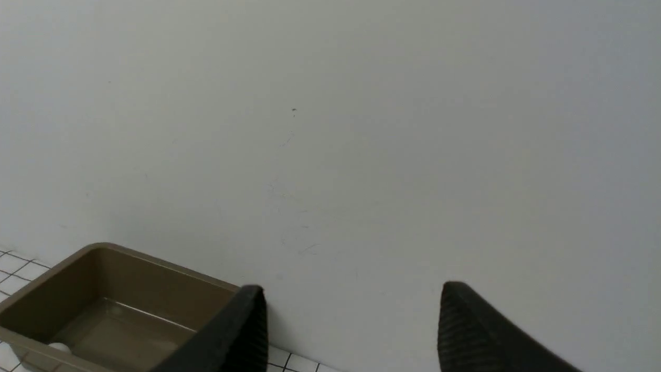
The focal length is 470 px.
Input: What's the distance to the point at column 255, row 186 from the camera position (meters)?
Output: 0.573m
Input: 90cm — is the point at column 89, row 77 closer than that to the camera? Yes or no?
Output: yes
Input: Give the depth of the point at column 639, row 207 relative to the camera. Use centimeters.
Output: 45.5cm
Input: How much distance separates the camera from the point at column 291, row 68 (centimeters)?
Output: 49.6cm
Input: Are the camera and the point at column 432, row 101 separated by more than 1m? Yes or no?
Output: no
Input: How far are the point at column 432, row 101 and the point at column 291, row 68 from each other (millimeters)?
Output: 148mm
